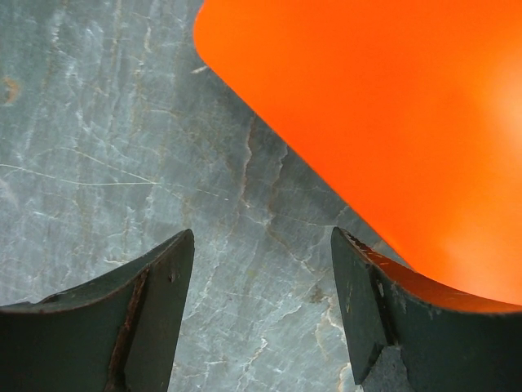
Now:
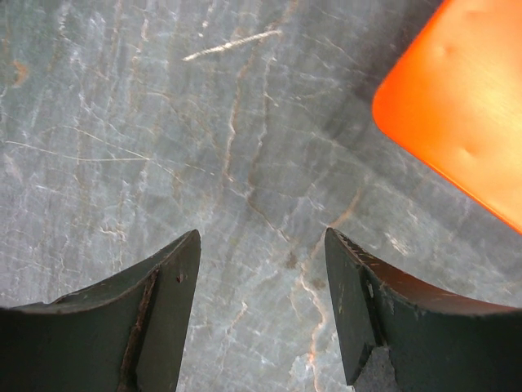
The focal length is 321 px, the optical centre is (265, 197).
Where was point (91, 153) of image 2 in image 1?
[92, 177]
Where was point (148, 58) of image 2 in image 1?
[152, 71]
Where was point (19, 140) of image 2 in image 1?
[14, 163]
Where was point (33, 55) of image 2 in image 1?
[26, 71]
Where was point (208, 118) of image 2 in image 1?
[221, 138]
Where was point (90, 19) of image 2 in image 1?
[86, 29]
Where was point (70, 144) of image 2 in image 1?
[69, 167]
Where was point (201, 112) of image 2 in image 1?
[213, 131]
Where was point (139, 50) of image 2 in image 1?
[141, 62]
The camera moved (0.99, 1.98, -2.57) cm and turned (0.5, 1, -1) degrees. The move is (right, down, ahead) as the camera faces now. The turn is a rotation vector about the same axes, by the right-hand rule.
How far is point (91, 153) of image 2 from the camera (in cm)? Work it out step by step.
In image 1: (92, 177)
Lens distortion: small
Without the rotation = (92, 177) rotated by (-0.5, -1, 1) degrees = (85, 177)
Parallax in y = 177 - 153 = 24 px
Pixels from centre = 177 - 197 = -20 px
Depth = (focal length * move down - pixels from centre * move ahead) / parallax = (321 * 1.98 - (-20) * (-2.57)) / 24 = (635.58 - 51.4) / 24 = 584.18 / 24 = 24.3 cm
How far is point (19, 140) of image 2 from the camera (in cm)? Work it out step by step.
In image 1: (14, 163)
Lens distortion: small
Without the rotation = (14, 163) rotated by (-0.5, -1, 1) degrees = (6, 161)
Parallax in y = 161 - 140 = 21 px
Pixels from centre = 161 - 197 = -36 px
Depth = (focal length * move down - pixels from centre * move ahead) / parallax = (321 * 1.98 - (-36) * (-2.57)) / 21 = (635.58 - 92.52) / 21 = 543.06 / 21 = 25.9 cm
